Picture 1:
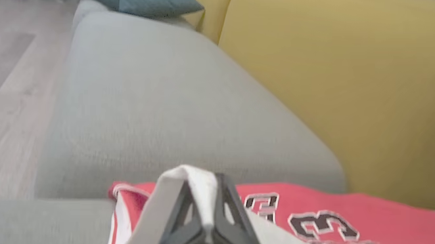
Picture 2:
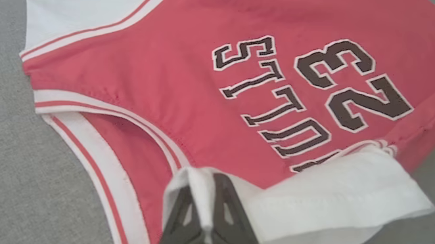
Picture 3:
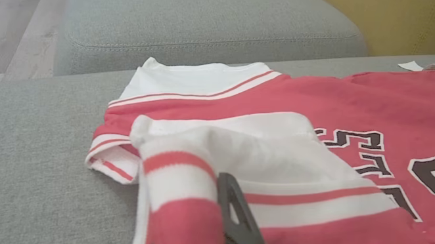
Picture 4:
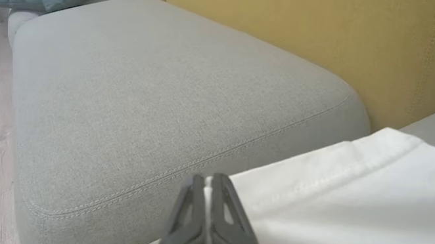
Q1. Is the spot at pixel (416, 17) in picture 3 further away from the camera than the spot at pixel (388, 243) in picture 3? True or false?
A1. True.

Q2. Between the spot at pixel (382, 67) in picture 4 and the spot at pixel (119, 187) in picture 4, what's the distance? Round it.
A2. I'd say 46 centimetres.

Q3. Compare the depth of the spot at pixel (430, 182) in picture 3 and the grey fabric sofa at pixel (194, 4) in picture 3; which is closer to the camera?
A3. It looks like the spot at pixel (430, 182) in picture 3 is nearer.

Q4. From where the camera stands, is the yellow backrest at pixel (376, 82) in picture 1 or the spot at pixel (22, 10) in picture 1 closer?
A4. Should be the yellow backrest at pixel (376, 82) in picture 1.

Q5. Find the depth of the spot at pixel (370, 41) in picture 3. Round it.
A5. I'd say 67 centimetres.

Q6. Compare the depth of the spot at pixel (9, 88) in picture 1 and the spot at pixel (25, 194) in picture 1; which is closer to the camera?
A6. The spot at pixel (25, 194) in picture 1, I think.

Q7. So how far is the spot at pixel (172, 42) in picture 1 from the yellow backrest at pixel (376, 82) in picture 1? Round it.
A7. I'd say 65 centimetres.

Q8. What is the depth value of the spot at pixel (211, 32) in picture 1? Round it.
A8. The depth is 161 centimetres.

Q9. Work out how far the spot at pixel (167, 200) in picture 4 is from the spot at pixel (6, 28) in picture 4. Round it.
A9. It's about 302 centimetres.

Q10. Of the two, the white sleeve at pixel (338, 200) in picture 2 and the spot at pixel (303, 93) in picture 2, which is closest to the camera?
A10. The white sleeve at pixel (338, 200) in picture 2, by the look of it.

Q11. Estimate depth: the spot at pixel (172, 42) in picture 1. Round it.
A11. Approximately 108 centimetres.

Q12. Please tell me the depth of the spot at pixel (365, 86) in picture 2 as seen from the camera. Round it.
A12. The depth is 29 centimetres.

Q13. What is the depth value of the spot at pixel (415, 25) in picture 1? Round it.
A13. Maybe 64 centimetres.

